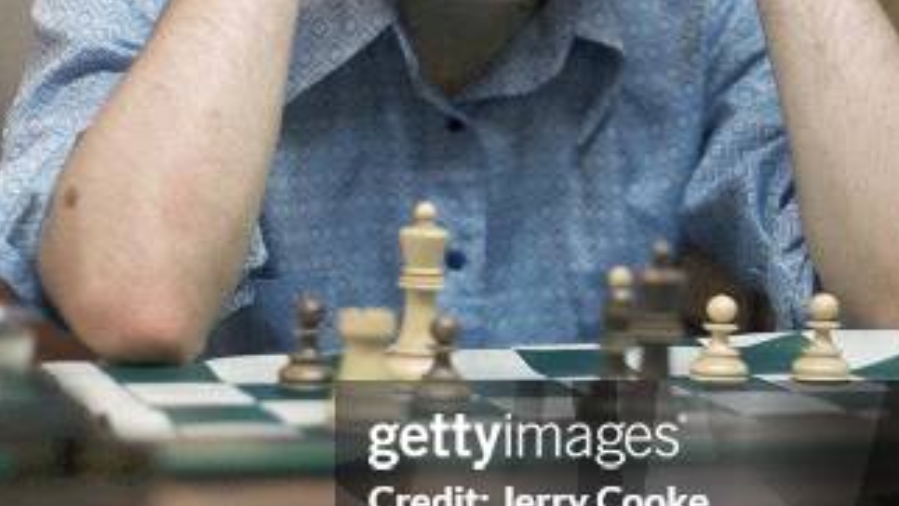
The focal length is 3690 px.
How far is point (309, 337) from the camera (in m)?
1.636
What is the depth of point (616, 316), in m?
1.677
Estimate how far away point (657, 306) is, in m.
1.674
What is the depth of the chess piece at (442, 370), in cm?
158.4
